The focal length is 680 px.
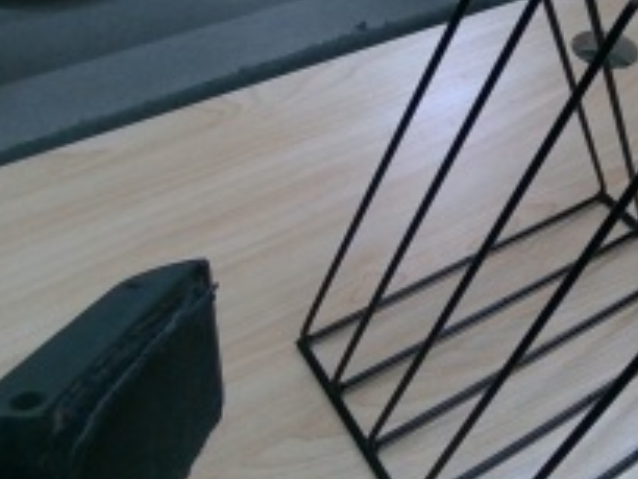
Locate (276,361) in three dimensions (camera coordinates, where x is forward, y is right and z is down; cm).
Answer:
(31.4, -1.8, 5.5)

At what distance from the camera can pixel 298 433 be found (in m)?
0.290

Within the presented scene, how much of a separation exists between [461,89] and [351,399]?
234mm

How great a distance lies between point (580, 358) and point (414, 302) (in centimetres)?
8.3

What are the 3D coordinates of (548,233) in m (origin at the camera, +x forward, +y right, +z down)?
(0.352, 0.124, -0.004)

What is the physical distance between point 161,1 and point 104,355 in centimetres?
169.0

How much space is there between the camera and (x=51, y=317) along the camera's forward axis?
34.3 centimetres

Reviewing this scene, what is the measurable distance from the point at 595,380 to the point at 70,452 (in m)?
0.273

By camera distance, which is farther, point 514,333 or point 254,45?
point 254,45

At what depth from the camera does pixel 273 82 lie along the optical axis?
45.6cm

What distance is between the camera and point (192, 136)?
42.5 centimetres

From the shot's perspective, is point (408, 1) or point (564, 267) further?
point (408, 1)

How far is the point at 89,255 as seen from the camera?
1.205 feet

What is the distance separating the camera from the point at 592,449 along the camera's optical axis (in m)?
0.270

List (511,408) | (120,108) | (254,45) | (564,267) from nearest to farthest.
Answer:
(511,408), (564,267), (120,108), (254,45)

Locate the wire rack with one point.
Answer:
(555,345)

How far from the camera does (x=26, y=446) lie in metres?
0.062

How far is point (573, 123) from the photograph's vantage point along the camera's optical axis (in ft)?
1.342
